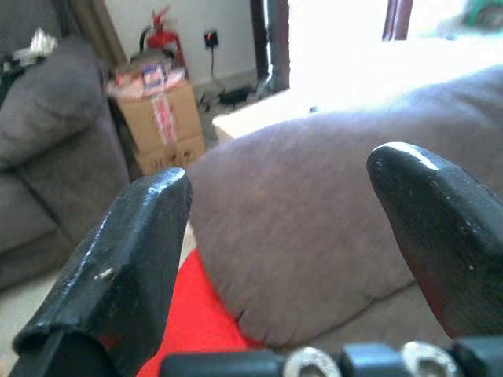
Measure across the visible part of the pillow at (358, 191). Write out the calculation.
Physical size ≈ 24.6 cm
Endpoints: (338, 113), (386, 296)
Size in the image = √((386 − 338)² + (296 − 113)²) = 189 px
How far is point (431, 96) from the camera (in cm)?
48.2
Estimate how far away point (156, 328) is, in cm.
7.1
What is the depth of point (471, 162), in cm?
40.5
